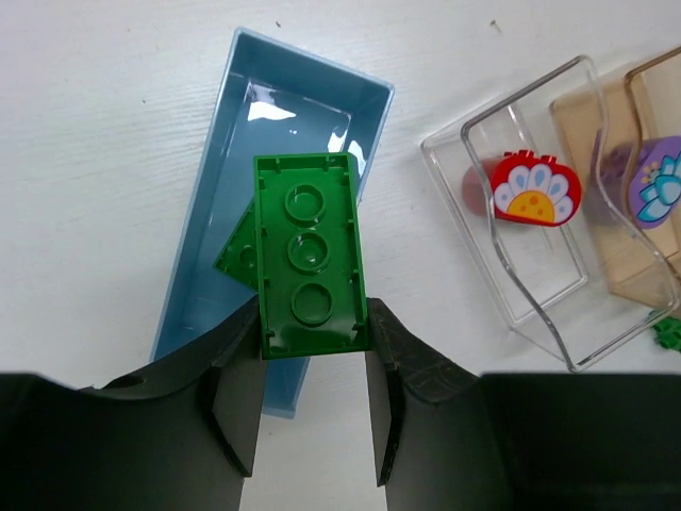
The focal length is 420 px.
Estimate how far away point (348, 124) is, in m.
0.26
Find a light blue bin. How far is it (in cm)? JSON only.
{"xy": [298, 105], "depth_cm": 25.0}
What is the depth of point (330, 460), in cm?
29.8
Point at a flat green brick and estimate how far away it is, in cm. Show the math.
Pixel: (309, 249)
Edges: (300, 154), (316, 354)
Size in pixels = sqrt((316 - 300)^2 + (354 - 154)^2) = 201 px
Actual size ≈ 6.3 cm
Distance = focal length * actual size / size in pixels = 420 * 6.3 / 201 = 13.2 cm
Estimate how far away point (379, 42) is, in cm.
25.6
